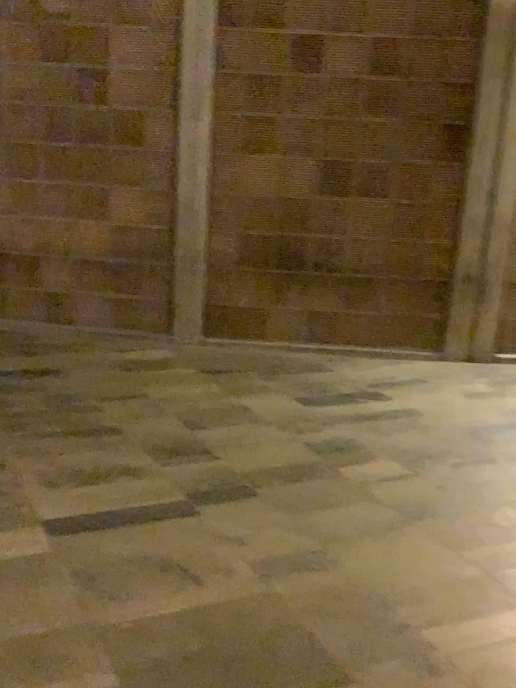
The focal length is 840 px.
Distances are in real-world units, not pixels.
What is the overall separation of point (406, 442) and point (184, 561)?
1.64 m

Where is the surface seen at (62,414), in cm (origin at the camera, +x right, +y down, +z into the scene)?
(-101, 36, 429)

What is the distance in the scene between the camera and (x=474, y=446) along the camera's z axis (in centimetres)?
418

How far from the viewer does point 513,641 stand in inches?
99.0

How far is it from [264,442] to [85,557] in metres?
1.38

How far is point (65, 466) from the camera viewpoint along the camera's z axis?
3.67 m

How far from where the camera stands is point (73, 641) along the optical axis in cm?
239

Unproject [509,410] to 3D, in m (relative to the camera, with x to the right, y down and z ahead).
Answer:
(1.41, 0.38, 4.77)

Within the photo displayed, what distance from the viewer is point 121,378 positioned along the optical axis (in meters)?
4.91

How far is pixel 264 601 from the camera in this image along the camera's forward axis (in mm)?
2665

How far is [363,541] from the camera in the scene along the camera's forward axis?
3111 millimetres

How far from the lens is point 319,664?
7.71 ft

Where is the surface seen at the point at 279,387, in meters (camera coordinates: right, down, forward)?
(0.13, 0.25, 4.91)

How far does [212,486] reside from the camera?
3.56 meters
